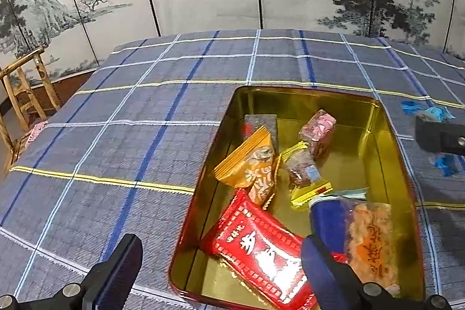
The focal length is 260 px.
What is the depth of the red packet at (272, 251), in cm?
19.7
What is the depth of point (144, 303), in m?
0.186
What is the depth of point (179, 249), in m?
0.168
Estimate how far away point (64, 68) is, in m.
1.363
